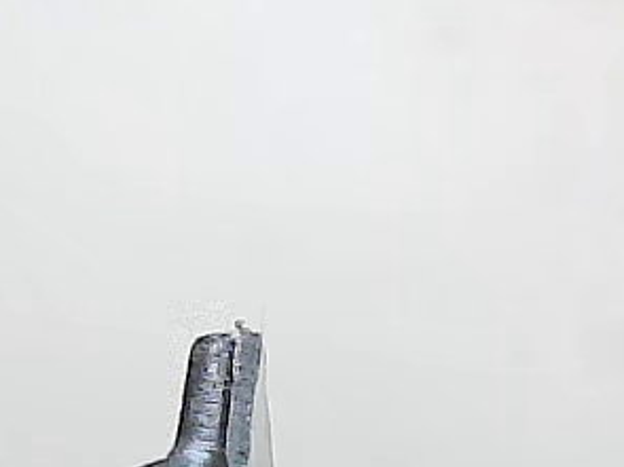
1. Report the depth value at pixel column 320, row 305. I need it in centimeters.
Looks like 27.6 centimeters.
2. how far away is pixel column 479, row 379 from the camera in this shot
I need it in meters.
Its depth is about 0.273 meters.
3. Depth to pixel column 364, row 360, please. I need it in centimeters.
I'd estimate 27.3 centimeters.
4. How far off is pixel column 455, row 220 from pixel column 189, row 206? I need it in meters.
The distance is about 0.051 meters.
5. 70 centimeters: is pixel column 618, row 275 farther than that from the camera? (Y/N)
N
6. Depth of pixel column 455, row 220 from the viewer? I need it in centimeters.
I'd say 28.3 centimeters.
